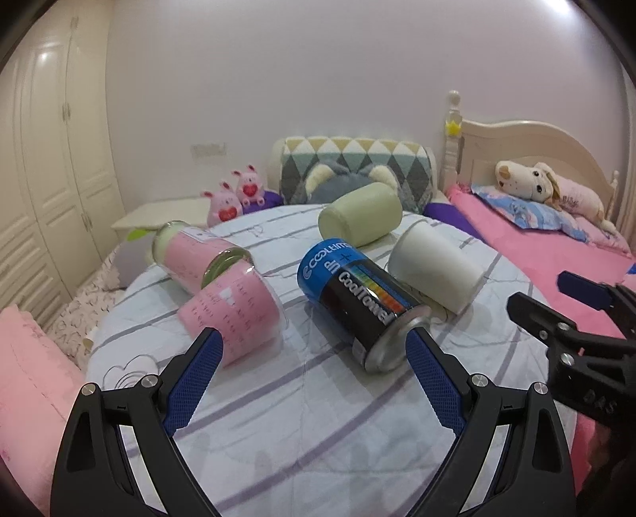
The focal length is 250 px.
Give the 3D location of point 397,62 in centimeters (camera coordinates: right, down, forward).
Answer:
(39.3, -91.8, 80.8)

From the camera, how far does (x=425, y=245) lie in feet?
0.700

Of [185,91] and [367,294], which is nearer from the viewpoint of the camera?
[367,294]

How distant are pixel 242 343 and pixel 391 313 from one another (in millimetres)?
105

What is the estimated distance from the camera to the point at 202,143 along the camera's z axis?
118.1 cm

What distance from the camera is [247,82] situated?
0.968 meters

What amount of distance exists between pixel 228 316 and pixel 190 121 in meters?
1.426

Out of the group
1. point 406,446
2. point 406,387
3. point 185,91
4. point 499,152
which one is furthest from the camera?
point 185,91

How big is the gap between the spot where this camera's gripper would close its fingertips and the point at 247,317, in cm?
5.6

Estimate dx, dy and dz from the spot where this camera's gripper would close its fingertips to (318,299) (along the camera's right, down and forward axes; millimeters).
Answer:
(5, -3, 67)

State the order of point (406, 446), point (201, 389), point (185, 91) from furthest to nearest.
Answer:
1. point (185, 91)
2. point (406, 446)
3. point (201, 389)

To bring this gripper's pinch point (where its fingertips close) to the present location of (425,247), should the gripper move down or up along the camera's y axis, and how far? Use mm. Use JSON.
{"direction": "up", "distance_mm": 48}

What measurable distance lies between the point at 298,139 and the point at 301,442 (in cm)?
114.1

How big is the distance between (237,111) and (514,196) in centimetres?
140.9

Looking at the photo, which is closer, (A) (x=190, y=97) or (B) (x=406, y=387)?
(B) (x=406, y=387)

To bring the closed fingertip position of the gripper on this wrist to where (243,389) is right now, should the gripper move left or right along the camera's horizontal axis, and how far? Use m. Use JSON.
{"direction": "left", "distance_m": 0.051}

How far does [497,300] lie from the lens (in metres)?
0.219

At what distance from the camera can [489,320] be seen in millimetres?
196

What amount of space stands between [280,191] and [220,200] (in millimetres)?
417

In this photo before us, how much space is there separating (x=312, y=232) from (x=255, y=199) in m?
0.583

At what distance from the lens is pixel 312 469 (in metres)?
0.107

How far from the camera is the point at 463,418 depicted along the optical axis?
55mm

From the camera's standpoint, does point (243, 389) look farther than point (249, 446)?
Yes

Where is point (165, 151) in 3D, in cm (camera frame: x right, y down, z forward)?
(-93.3, -69.1, 123.1)

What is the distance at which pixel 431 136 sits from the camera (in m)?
0.975

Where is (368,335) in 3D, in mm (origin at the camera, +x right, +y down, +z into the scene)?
(35, 48, 149)

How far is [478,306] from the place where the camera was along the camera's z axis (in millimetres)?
215
